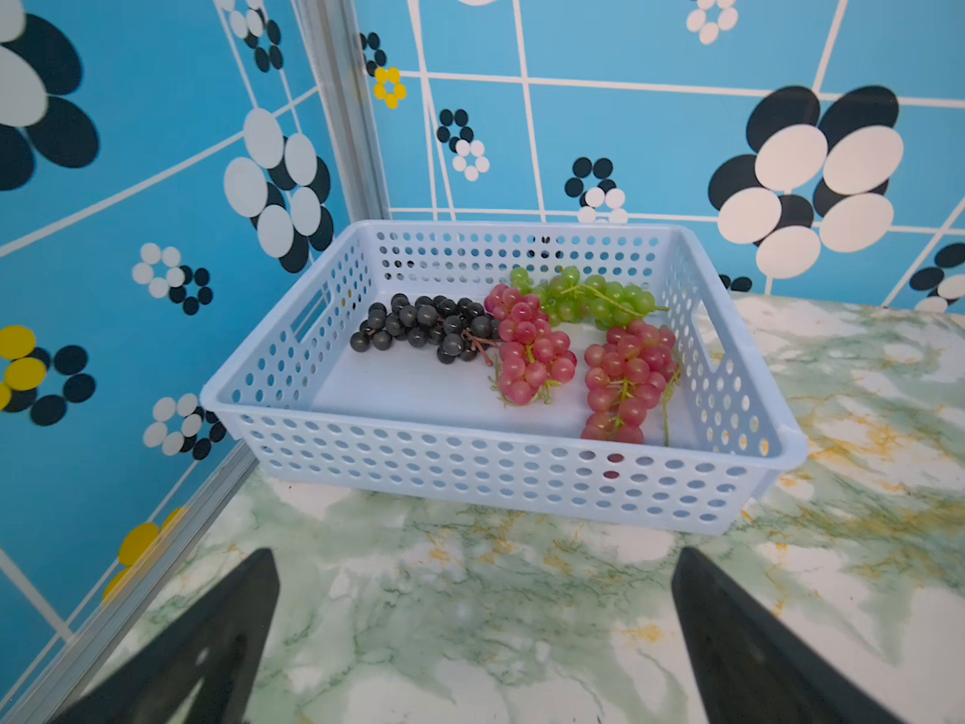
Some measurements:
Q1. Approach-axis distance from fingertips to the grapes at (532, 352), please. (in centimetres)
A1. About 23.4 cm, forward only.

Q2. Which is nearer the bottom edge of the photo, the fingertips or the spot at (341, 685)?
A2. The spot at (341, 685) is nearer the bottom of the photo than the fingertips.

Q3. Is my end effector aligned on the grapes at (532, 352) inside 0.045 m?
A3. no

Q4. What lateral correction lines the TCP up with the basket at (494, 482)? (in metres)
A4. 0.017 m to the right to line up with the basket at (494, 482).

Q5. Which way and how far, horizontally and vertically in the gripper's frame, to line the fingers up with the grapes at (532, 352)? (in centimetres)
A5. In gripper coordinates, pointing the fingers straight at the grapes at (532, 352) calls for a shift of 5.5 cm to the right and 7.1 cm down.

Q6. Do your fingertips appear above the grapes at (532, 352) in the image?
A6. No.

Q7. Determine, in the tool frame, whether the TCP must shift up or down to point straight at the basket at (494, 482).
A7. For pointing at the basket at (494, 482), the required vertical shift in the gripper frame is down.

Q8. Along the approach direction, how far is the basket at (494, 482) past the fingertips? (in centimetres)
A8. 12.3 cm ahead.

